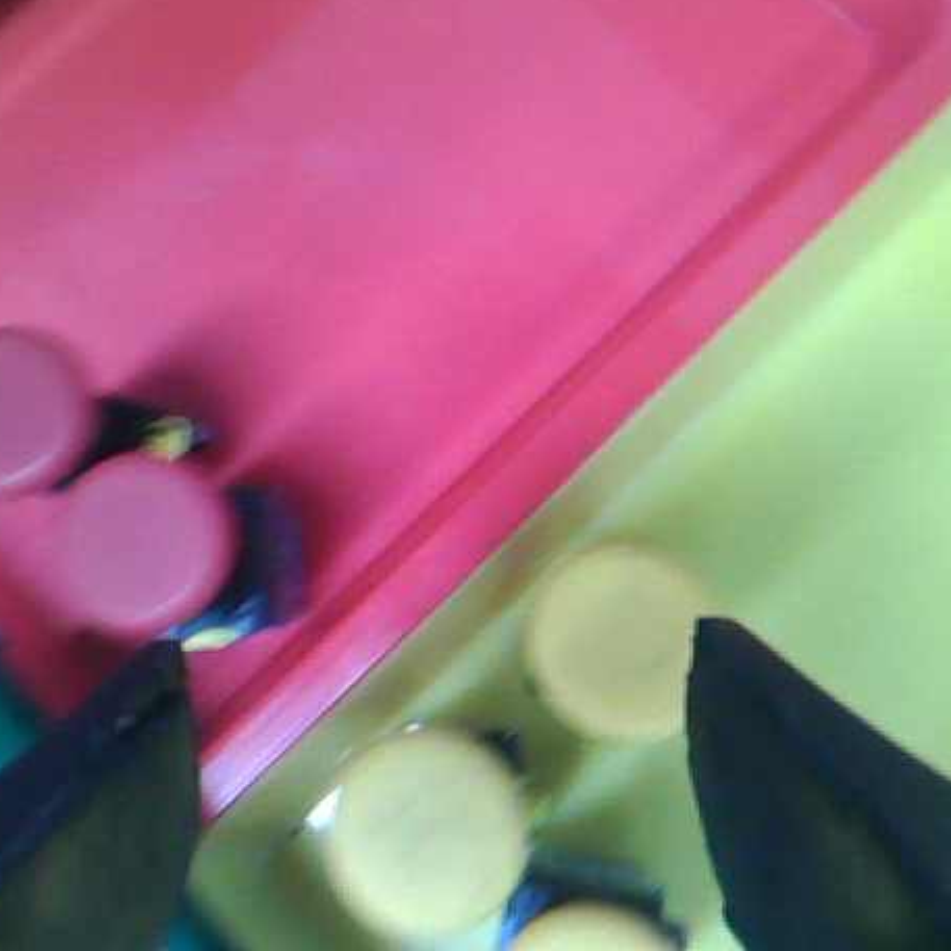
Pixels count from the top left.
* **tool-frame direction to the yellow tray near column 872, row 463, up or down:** down
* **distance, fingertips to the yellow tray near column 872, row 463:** 194 mm
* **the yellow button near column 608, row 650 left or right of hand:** right
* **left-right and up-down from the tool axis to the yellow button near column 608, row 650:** 31 mm to the right / 40 mm down
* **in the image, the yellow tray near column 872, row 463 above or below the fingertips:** above
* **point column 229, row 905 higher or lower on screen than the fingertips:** lower
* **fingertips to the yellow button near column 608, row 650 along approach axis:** 74 mm
